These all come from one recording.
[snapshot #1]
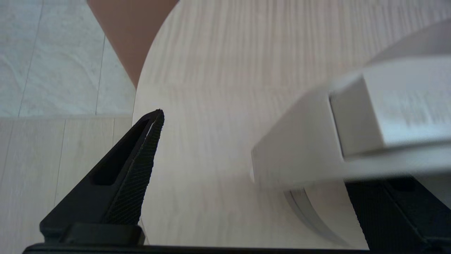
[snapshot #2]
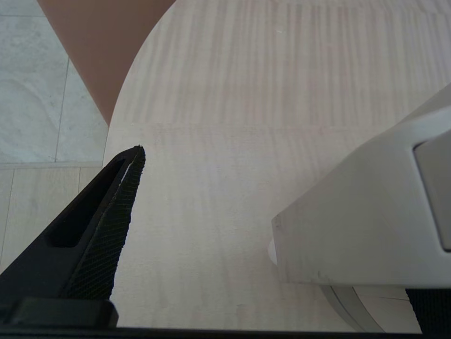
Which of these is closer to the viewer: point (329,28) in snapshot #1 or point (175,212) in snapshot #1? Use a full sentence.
In the comparison between point (329,28) in snapshot #1 and point (175,212) in snapshot #1, the closer to the camera is point (175,212) in snapshot #1.

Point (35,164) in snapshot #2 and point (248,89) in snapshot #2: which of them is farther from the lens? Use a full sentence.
Between point (35,164) in snapshot #2 and point (248,89) in snapshot #2, the object deeper in the scene is point (35,164) in snapshot #2.

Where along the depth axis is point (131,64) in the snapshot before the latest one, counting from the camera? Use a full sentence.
The depth of point (131,64) in the snapshot before the latest one is 67.9 centimeters.

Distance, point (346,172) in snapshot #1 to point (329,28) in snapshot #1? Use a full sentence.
The segment joining point (346,172) in snapshot #1 and point (329,28) in snapshot #1 has a length of 29.3 centimeters.

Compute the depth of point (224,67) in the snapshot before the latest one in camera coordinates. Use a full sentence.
The scene depth at point (224,67) in the snapshot before the latest one is 26.2 centimeters.

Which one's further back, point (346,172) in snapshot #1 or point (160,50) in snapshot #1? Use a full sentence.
Between point (160,50) in snapshot #1 and point (346,172) in snapshot #1, the one that lies farther from the camera is point (160,50) in snapshot #1.

